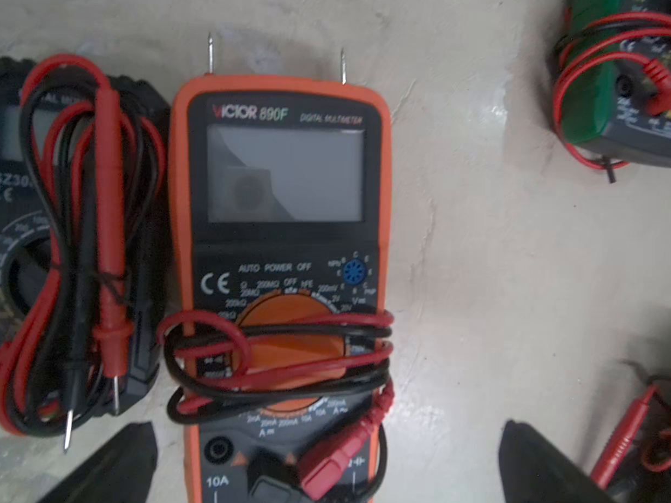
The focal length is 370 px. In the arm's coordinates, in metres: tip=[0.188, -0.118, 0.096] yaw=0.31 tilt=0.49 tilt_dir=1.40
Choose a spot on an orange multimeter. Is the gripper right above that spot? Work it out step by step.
Orange multimeter: at (282, 307)
Where the gripper would land: (311, 387)
Error right in the picture ~ -0.010 m
Error up in the picture ~ 0.025 m
Picture right, in the arm's axes = (cos(yaw), sin(yaw)) = (cos(0.31), sin(0.31)) = (0.952, 0.305)
Picture up, in the arm's axes = (-sin(yaw), cos(yaw)) = (-0.305, 0.952)
Move = error right * picture right + error up * picture up = -0.010 * (0.952, 0.305) + 0.025 * (-0.305, 0.952) = (-0.017, 0.021) m
Target = tip + move = (0.188, -0.118) + (-0.017, 0.021) = (0.171, -0.097) m
Distance to move = sqrt((-0.017)**2 + 0.021**2) = 0.027 m
Lined up (within 0.02 m)? 0.027 >= 0.02, so no
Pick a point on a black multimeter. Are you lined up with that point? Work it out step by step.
Black multimeter: at (20, 211)
Where the gripper would land: (311, 387)
Error right in the picture ~ -0.097 m
Error up in the picture ~ 0.057 m
Picture right, in the arm's axes = (cos(yaw), sin(yaw)) = (cos(0.31), sin(0.31)) = (0.952, 0.305)
Picture up, in the arm's axes = (-sin(yaw), cos(yaw)) = (-0.305, 0.952)
Move = error right * picture right + error up * picture up = -0.097 * (0.952, 0.305) + 0.057 * (-0.305, 0.952) = (-0.110, 0.025) m
Target = tip + move = (0.188, -0.118) + (-0.110, 0.025) = (0.078, -0.093) m
Distance to move = sqrt((-0.110)**2 + 0.025**2) = 0.113 m
Lined up (within 0.02 m)? 0.113 >= 0.02, so no
